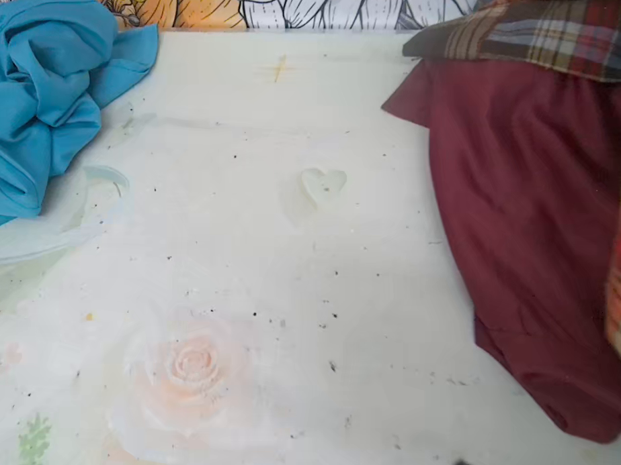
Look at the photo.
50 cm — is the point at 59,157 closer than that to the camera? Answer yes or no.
yes
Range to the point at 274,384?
27.4 cm
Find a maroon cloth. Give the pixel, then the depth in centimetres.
529,237, 28.4 cm
